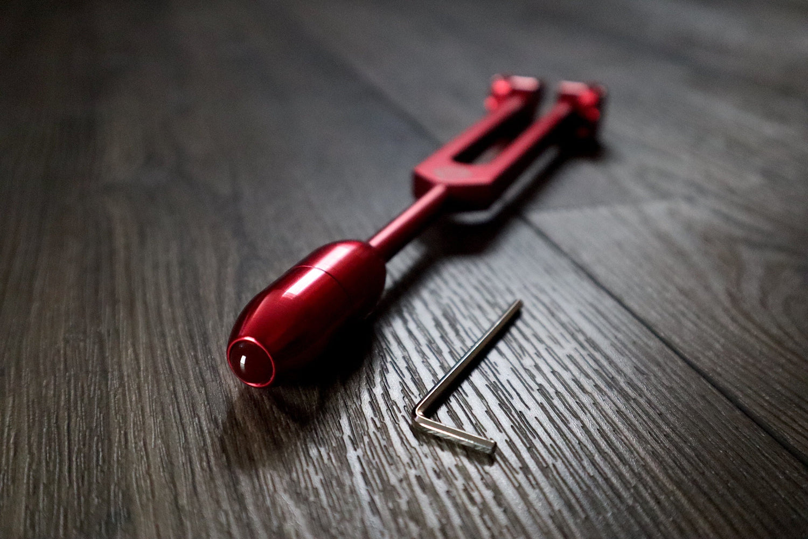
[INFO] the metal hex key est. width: 1.9cm
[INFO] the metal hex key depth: 20.5cm
